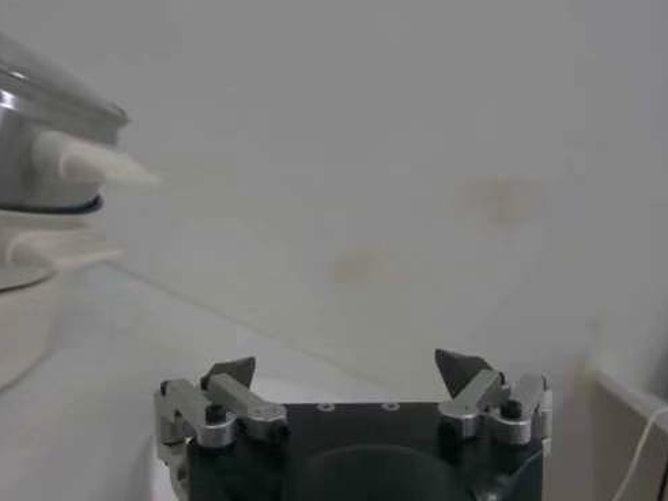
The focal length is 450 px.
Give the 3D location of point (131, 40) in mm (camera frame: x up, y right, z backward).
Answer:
(294, -285, -625)

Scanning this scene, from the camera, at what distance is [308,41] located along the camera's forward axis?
2.009ft

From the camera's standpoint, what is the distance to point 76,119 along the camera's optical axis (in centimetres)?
27.1

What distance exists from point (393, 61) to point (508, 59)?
0.155m

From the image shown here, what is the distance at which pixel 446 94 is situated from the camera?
2.017 feet

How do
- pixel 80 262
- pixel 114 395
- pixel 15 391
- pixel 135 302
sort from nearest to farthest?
pixel 80 262 < pixel 15 391 < pixel 114 395 < pixel 135 302

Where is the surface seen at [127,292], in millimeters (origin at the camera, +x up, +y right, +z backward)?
(-55, -274, -586)

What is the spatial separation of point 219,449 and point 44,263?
0.175 m

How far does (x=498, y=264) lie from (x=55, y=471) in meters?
0.565

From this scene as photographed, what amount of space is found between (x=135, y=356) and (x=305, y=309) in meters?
0.256

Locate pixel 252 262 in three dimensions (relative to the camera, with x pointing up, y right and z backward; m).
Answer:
(-0.017, -0.117, -0.638)

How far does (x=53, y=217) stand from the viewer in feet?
0.883

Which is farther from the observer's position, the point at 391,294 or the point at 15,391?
the point at 391,294

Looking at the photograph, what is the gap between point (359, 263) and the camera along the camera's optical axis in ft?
2.101

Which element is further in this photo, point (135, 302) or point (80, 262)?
point (135, 302)

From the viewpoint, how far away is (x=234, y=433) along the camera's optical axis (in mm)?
148

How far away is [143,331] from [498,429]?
1.461 ft

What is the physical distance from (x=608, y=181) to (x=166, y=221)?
24.63 inches

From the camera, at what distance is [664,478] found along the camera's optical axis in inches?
19.20

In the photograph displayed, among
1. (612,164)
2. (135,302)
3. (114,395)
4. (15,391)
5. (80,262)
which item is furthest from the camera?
(612,164)

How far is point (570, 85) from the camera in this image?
616 millimetres

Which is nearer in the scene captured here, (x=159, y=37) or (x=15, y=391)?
(x=15, y=391)

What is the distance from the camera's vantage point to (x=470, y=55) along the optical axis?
0.610 metres
